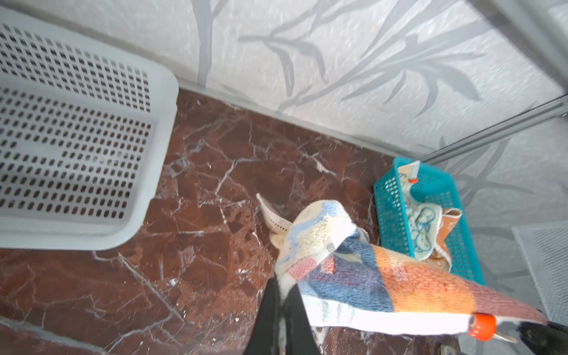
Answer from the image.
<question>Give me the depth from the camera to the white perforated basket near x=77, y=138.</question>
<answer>From where the picture was taken, the white perforated basket near x=77, y=138 is about 32.6 centimeters away.</answer>
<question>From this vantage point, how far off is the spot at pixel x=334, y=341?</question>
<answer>The z-distance from the camera to the spot at pixel x=334, y=341 is 40.5 centimeters.</answer>
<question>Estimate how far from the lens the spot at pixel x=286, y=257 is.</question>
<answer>Along the camera's viewing axis, the spot at pixel x=286, y=257 is 9.7 centimeters out.</answer>
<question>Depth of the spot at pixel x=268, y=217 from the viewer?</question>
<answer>The distance between the lens and the spot at pixel x=268, y=217 is 40.7 centimeters.</answer>
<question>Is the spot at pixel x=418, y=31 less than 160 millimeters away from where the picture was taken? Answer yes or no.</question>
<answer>No.</answer>
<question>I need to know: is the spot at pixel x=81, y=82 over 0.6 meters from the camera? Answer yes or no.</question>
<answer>No.</answer>
